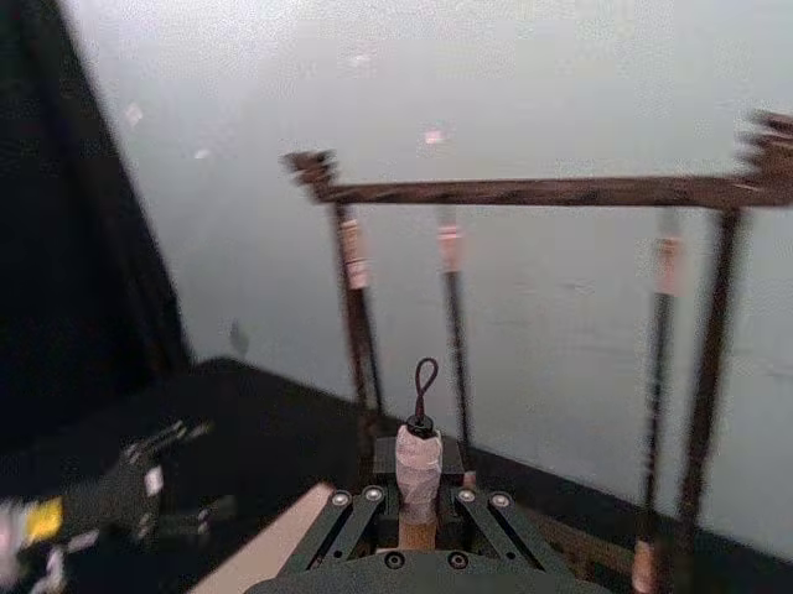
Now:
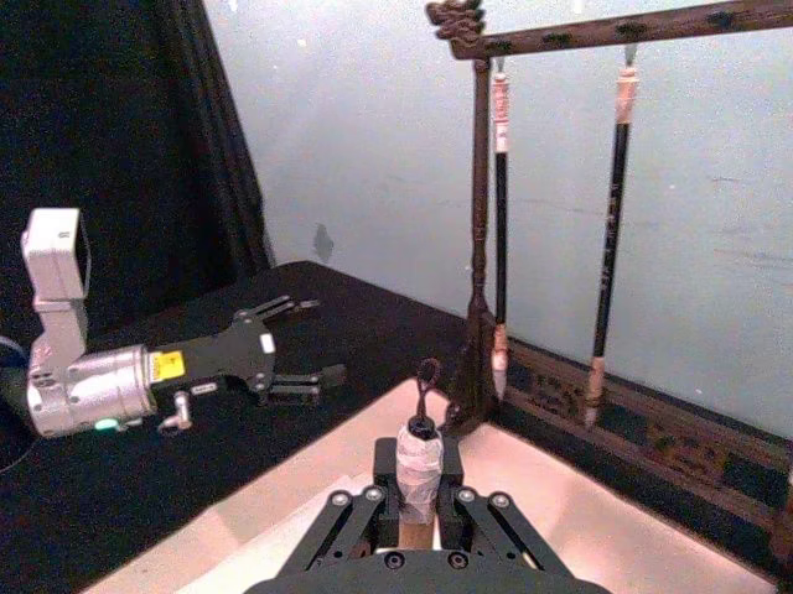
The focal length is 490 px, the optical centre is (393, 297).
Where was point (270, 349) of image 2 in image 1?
[156, 488]
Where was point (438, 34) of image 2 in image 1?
[302, 177]
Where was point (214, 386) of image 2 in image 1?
[96, 535]
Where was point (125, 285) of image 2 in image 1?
[27, 397]
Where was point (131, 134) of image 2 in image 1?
[31, 242]
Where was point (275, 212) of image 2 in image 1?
[189, 307]
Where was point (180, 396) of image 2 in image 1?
[54, 553]
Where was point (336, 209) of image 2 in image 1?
[247, 306]
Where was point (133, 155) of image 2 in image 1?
[33, 263]
